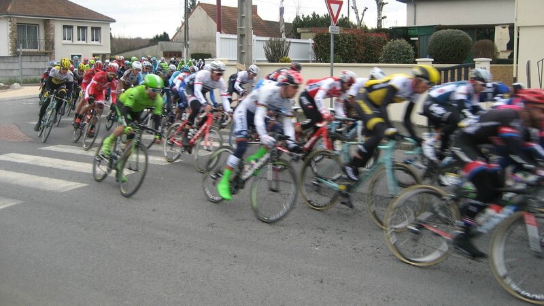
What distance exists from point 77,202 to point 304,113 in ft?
12.9

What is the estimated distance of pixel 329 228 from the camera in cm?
656

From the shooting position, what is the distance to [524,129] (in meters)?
4.68

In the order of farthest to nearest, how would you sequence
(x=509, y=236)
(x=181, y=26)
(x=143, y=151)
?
(x=181, y=26)
(x=143, y=151)
(x=509, y=236)

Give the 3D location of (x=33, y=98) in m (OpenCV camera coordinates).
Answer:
(-12.04, -2.77, 26.91)

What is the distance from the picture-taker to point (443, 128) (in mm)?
7027

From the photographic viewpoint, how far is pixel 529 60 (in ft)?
49.5

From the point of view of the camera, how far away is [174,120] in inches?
492

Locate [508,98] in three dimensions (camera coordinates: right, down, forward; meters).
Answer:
(2.84, -0.65, 6.40)

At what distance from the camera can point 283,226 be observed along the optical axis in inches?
261

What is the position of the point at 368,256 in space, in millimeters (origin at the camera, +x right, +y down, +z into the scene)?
(1024, 1096, 5629)

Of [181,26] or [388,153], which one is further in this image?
[181,26]

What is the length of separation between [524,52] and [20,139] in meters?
14.1

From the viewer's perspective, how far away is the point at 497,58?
920 inches

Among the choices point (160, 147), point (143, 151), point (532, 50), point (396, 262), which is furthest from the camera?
point (532, 50)

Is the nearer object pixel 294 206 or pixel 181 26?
pixel 294 206

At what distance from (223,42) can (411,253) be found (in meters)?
16.4

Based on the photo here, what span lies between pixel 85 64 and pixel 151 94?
654 inches

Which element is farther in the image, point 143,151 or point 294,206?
point 143,151

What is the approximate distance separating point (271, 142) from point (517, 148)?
2.84m

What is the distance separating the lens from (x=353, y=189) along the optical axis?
21.9 ft

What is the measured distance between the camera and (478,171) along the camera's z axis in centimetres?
473

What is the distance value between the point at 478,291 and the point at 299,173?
3.00 metres
